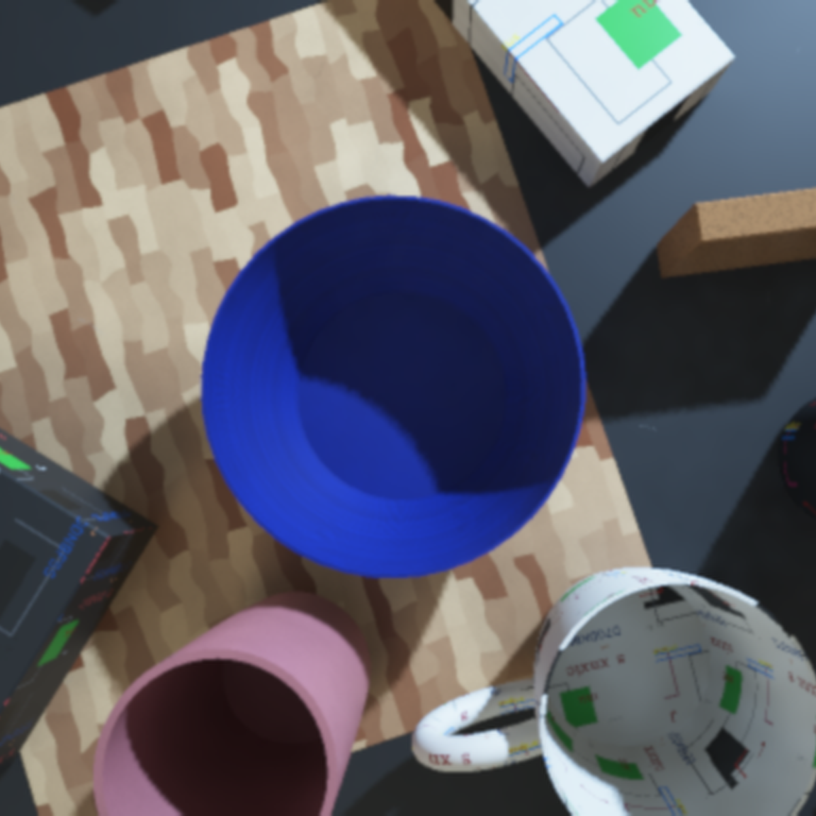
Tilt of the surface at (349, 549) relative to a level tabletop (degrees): 68
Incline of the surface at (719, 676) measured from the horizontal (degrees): 80
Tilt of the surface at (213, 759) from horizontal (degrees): 89
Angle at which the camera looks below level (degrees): 85
